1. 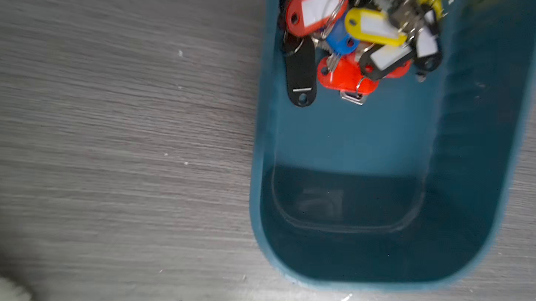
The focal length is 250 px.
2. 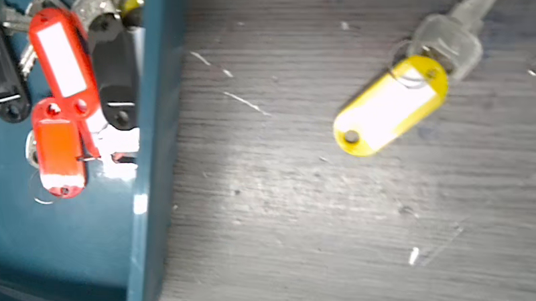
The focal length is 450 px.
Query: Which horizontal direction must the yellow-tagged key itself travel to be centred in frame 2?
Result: left
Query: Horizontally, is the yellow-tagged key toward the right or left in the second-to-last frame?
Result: right
